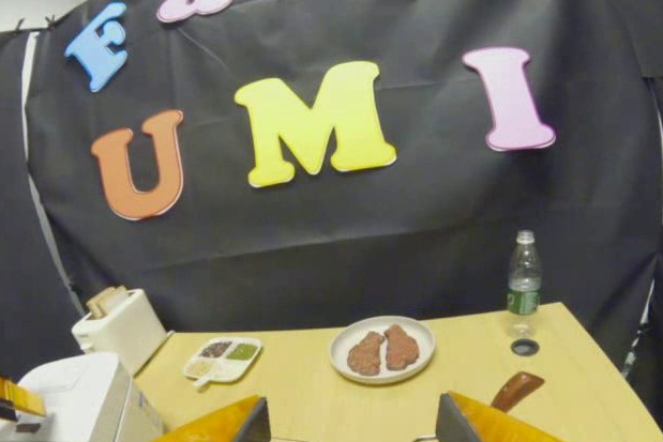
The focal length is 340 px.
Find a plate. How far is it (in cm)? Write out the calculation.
Pixel: (373, 323)
Edge pixels: (330, 349), (434, 349)
Apparent size = 434 − 330 = 104 px
Physical size ≈ 19.9 cm
Distance = focal length × physical size / apparent size = 340 × 19.9 / 104 = 65.1 cm
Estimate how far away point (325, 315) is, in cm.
85.3
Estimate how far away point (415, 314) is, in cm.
82.5
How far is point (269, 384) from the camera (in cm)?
59.0
